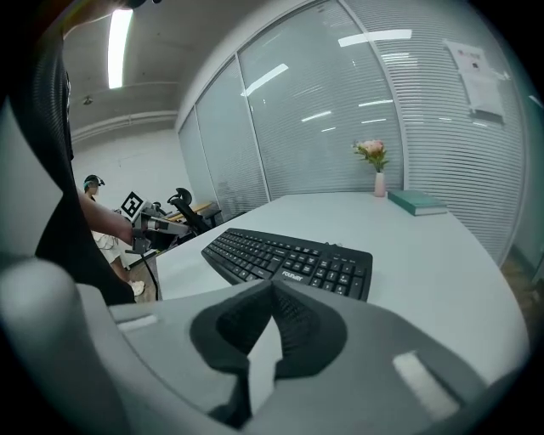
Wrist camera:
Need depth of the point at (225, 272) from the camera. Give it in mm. 269 millimetres.
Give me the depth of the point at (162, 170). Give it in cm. 214.7 centimetres.
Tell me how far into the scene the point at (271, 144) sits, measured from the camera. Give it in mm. 1033 millimetres.
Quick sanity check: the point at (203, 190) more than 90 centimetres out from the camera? Yes.
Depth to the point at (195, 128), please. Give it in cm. 168.9 centimetres.
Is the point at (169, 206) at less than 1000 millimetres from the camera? No.
